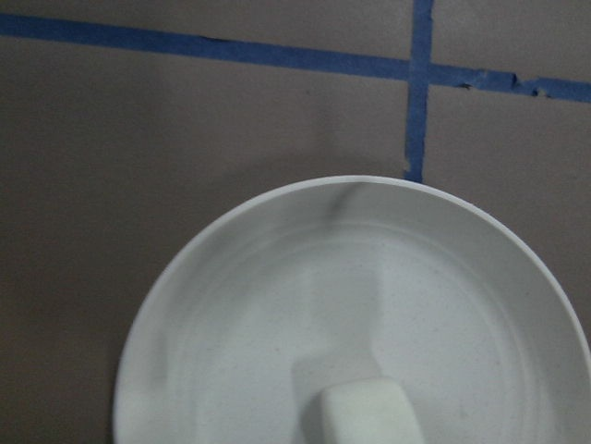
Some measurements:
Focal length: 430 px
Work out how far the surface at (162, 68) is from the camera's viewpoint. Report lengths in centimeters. 19.5 cm
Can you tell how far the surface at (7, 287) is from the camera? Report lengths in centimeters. 18.8 cm
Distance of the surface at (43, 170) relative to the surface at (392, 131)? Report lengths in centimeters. 16.0 cm
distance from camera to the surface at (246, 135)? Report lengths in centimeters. 19.8 cm
